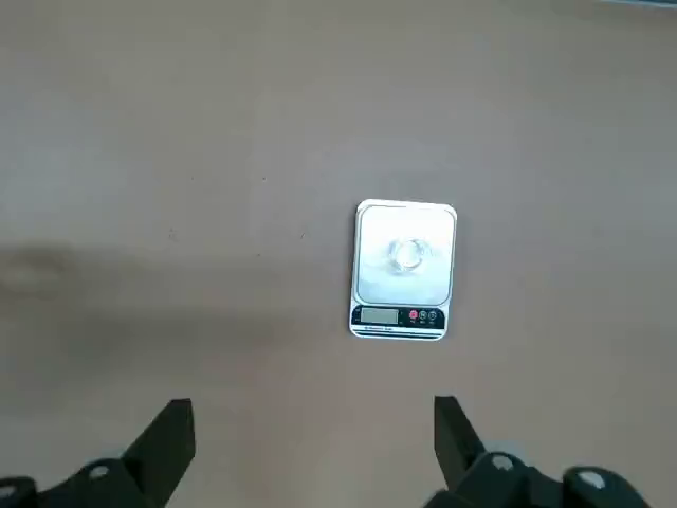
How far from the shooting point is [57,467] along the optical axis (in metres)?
0.613

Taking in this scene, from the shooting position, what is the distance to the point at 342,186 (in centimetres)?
60.4

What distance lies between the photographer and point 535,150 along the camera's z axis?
61.2cm

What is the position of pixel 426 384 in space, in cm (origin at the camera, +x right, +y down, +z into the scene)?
(13.5, 19.9, 63.3)

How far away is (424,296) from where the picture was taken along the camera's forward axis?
594 mm

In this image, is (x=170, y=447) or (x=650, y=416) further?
(x=650, y=416)

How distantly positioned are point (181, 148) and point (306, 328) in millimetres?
320

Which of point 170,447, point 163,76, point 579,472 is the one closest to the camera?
point 579,472

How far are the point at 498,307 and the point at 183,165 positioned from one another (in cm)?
51.7

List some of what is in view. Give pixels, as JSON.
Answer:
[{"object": "clear measuring cup", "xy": [407, 255]}]

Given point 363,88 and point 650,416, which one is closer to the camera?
point 363,88

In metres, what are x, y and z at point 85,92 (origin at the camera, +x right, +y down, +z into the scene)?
(-0.362, -0.232, 0.577)

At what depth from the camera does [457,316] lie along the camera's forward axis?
0.626 meters

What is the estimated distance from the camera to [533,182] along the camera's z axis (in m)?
0.616

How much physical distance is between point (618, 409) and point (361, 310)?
44.8cm

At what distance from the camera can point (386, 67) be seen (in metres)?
0.593

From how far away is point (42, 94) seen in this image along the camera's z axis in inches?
22.61

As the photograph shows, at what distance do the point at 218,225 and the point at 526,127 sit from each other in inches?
18.91
